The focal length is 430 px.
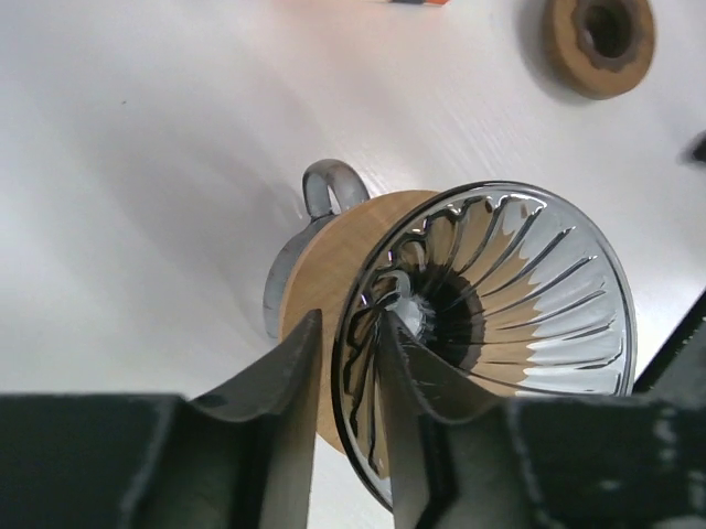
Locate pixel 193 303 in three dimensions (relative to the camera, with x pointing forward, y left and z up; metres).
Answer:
(0.253, 0.096, -0.021)

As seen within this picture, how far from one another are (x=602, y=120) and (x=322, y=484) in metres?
0.35

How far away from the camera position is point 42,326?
22.9 cm

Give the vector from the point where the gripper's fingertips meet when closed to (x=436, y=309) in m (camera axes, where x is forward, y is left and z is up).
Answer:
(0.039, -0.037, 0.000)

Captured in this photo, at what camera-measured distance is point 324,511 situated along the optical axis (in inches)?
11.14

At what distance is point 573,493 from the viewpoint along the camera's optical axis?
0.097 feet

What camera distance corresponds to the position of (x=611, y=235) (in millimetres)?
356

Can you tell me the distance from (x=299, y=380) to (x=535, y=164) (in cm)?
30.0

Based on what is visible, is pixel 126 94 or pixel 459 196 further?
pixel 126 94

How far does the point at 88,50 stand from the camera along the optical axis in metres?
0.23

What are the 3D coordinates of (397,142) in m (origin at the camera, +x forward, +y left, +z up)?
(0.292, -0.028, 0.085)

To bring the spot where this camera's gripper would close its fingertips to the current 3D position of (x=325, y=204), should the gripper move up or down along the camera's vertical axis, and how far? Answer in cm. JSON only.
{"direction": "up", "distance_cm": 5.6}

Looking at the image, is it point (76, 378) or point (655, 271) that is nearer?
point (76, 378)

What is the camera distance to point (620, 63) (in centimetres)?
32.1

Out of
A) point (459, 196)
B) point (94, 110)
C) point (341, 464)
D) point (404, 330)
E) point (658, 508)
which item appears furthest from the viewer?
point (341, 464)

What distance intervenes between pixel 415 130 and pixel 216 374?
0.20 meters

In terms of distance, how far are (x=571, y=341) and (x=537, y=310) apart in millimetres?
18

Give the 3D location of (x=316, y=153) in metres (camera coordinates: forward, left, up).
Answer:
(0.274, 0.026, 0.073)

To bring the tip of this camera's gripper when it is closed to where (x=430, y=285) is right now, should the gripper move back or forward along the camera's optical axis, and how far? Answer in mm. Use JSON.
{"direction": "forward", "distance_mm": 31}

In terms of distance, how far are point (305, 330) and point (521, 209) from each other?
0.09 meters

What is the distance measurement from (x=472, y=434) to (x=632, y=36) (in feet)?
1.29

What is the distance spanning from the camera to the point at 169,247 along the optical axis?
0.25 m

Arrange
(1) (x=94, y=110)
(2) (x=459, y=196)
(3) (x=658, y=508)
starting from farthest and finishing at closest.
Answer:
(1) (x=94, y=110), (2) (x=459, y=196), (3) (x=658, y=508)

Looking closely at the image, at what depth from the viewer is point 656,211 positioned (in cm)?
37.2

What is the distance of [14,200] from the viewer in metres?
0.22

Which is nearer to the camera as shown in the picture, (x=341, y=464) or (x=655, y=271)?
(x=341, y=464)

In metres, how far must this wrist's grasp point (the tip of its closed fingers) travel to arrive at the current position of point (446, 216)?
0.05
